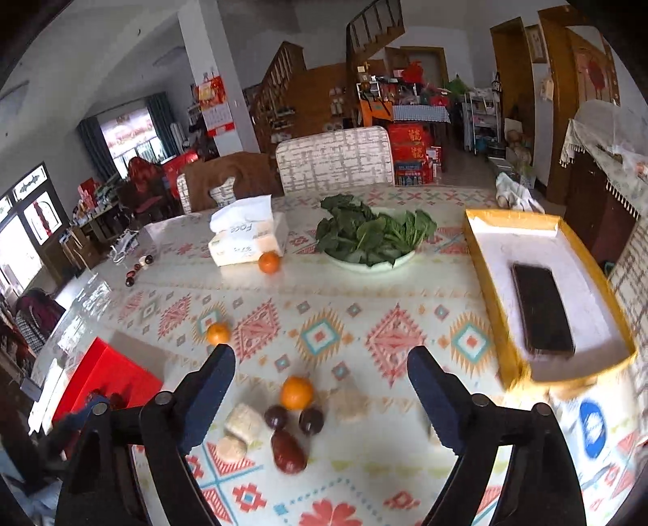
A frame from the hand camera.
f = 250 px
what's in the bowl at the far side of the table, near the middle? It's a pile of leafy green vegetables.
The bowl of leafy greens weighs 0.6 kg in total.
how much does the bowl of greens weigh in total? The bowl of greens weighs 0.6 kg in total.
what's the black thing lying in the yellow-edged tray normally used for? calls, messages and apps
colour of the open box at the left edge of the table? red
How far back from the lens is the tissue box at (242, 244)? Report lengths in millimetres. 428
The tissue box at (242, 244) is how far from the point at (189, 155)? Report lengths in millimetres. 2733
